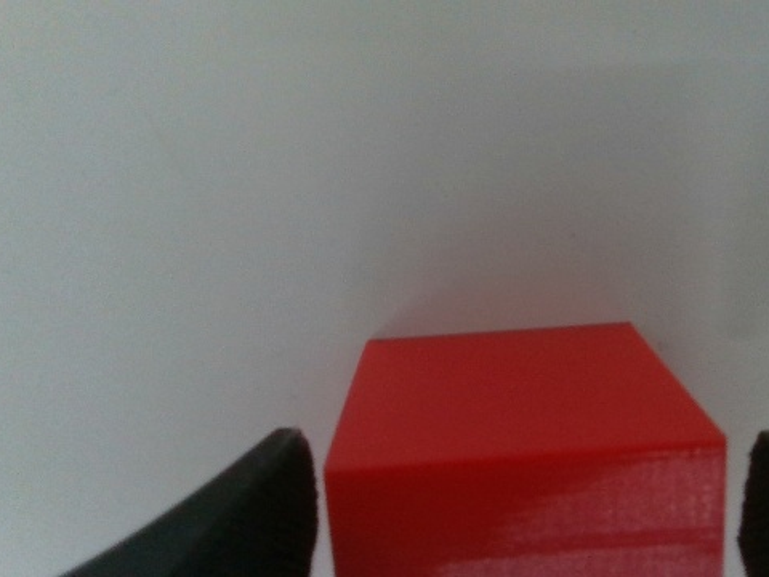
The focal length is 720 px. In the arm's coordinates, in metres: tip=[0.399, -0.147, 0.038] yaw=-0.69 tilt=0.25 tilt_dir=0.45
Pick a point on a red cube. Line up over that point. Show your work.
Red cube: at (518, 433)
Going straight down, the gripper lands at: (527, 487)
Gap right in the image ≈ -0.004 m
Gap up in the image ≈ 0.015 m
Image right, in the arm's axes = (cos(yaw), sin(yaw)) = (cos(-0.69), sin(-0.69)) = (0.771, -0.637)
Image up, in the arm's axes = (-sin(yaw), cos(yaw)) = (0.637, 0.771)
Move = gap right · image right + gap up · image up = -0.004 · (0.771, -0.637) + 0.015 · (0.637, 0.771) = (0.006, 0.014) m
Goal = tip + move = (0.399, -0.147) + (0.006, 0.014) = (0.405, -0.133) m
Length of the move = √(0.006² + 0.014²) = 0.015 m
Lined up already (within 0.02 m)? 0.015 < 0.02, so yes
